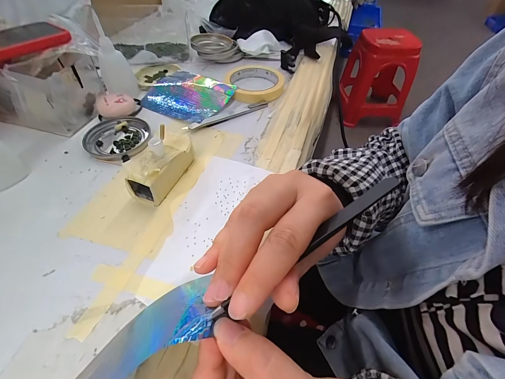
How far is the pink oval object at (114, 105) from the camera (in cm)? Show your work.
Edge pixels: (95, 107), (136, 103)
Physical span across the line of sight ≈ 5.8 cm
Apparent span = sqrt((136 - 95)^2 + (107 - 103)^2) = 41 px
Focal length ≈ 250 px
Distance from the camera = focal length * physical span / apparent span = 250 * 5.8 / 41 = 35.4 cm
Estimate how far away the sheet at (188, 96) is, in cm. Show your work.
Edge pixels: (142, 105), (236, 87)
Physical span across the line of sight ≈ 15.1 cm
Apparent span = sqrt((236 - 142)^2 + (105 - 87)^2) = 96 px
Distance from the camera = focal length * physical span / apparent span = 250 * 15.1 / 96 = 39.3 cm
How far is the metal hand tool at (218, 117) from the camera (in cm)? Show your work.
Edge pixels: (186, 129), (268, 102)
Physical span across the line of sight ≈ 12.4 cm
Apparent span = sqrt((268 - 186)^2 + (129 - 102)^2) = 86 px
Distance from the camera = focal length * physical span / apparent span = 250 * 12.4 / 86 = 36.0 cm
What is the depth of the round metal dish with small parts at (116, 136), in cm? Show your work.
Edge pixels: (82, 145), (151, 135)
Physical span across the line of sight ≈ 9.0 cm
Apparent span = sqrt((151 - 82)^2 + (145 - 135)^2) = 70 px
Distance from the camera = focal length * physical span / apparent span = 250 * 9.0 / 70 = 32.1 cm
